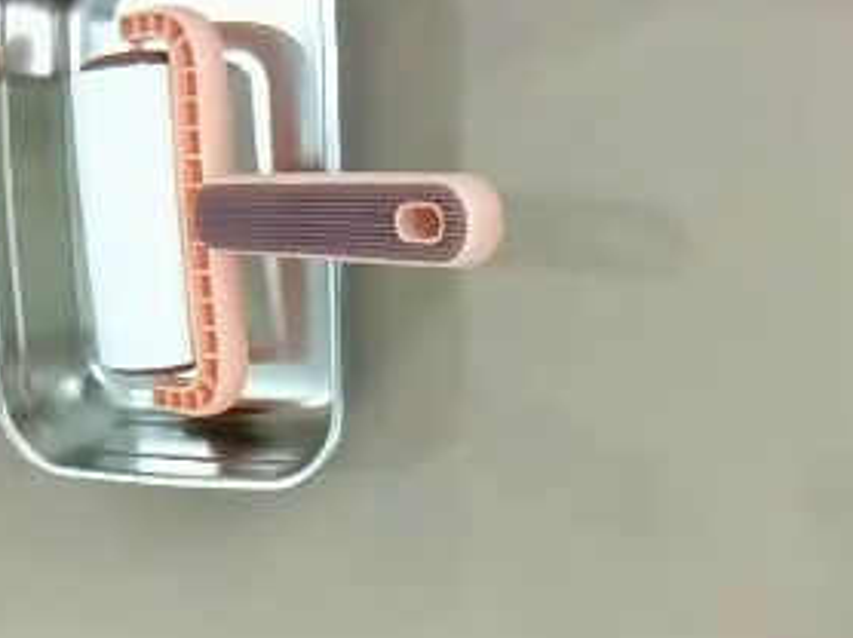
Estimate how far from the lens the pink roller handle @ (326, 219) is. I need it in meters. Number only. 0.300
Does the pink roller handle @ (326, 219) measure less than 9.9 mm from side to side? no
